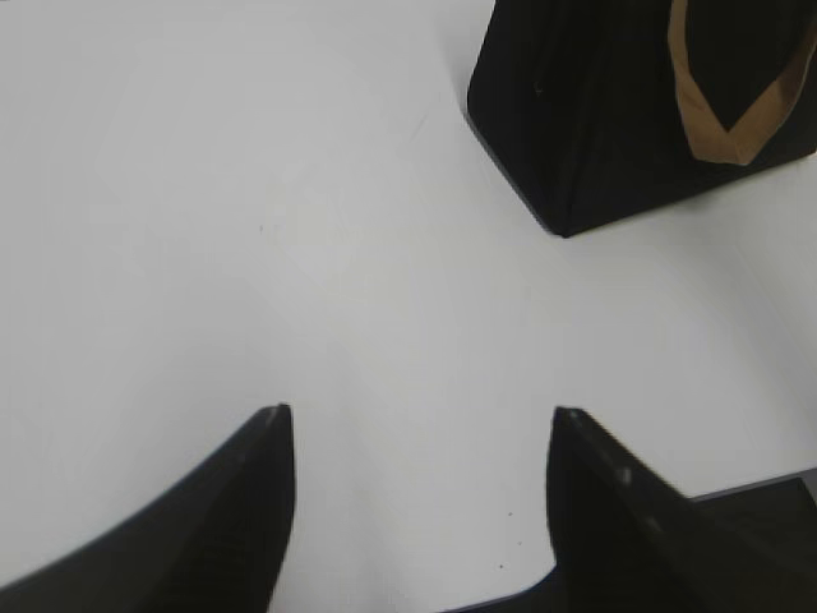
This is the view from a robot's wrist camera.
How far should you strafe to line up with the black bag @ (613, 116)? right by 11.9 centimeters
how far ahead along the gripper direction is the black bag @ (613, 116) 29.1 centimeters
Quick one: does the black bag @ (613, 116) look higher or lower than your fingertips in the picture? higher
